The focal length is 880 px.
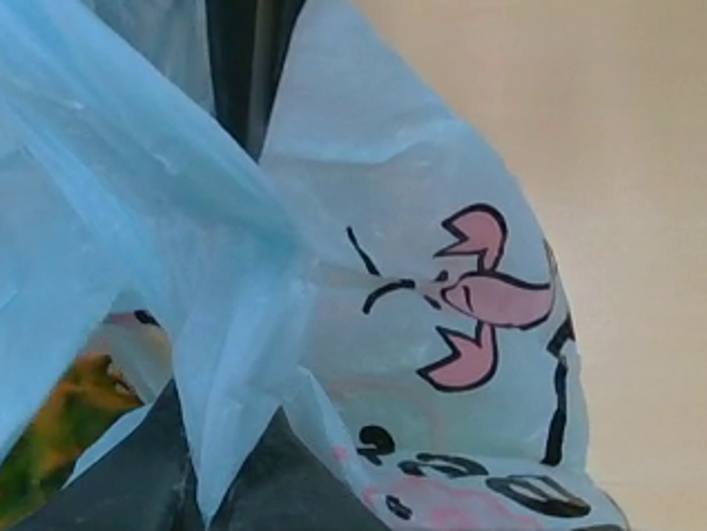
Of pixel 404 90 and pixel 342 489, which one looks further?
pixel 404 90

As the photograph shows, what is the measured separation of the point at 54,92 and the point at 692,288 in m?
0.305

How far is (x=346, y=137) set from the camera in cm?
23.8

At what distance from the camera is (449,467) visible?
210 millimetres

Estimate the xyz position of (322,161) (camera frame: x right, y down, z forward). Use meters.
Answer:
(-0.009, -0.028, 0.235)

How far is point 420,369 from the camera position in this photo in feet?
0.735

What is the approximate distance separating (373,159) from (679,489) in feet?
0.601

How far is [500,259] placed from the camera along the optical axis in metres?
0.240

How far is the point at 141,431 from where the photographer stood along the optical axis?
0.344 ft

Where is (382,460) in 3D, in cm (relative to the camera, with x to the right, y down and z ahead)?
(0.6, 4.6, 20.5)

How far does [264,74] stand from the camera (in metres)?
0.143

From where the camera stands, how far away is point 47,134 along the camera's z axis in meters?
0.104

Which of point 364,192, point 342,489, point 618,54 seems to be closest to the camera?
point 342,489

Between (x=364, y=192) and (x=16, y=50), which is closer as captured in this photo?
(x=16, y=50)

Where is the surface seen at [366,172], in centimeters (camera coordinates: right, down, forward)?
(0.3, -2.5, 23.7)

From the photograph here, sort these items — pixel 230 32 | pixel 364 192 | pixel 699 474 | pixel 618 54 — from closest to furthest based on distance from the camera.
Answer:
pixel 230 32 < pixel 364 192 < pixel 699 474 < pixel 618 54

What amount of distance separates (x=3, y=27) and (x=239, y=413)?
5.1cm

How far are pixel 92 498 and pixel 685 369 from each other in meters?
0.301

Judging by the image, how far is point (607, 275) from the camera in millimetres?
353

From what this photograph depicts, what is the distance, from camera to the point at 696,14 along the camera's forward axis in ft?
1.285

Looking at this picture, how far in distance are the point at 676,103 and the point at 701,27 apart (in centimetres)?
3.9

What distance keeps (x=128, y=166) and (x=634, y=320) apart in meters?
0.280

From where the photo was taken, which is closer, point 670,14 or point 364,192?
point 364,192
